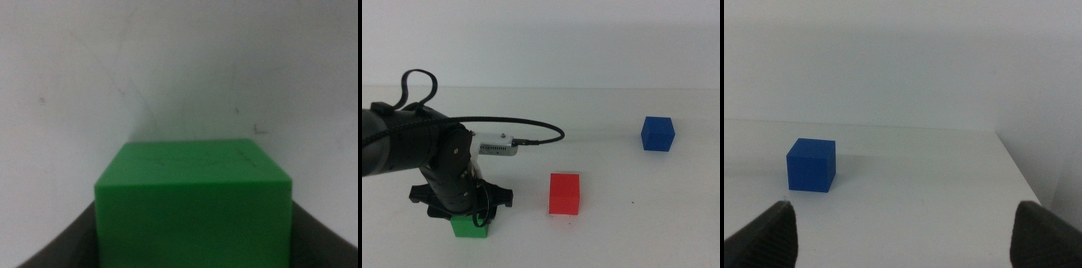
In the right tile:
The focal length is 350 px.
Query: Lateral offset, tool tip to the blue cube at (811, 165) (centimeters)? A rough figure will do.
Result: Left 10 centimeters.
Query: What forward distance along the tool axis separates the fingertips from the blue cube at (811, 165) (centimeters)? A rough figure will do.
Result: 29 centimeters.
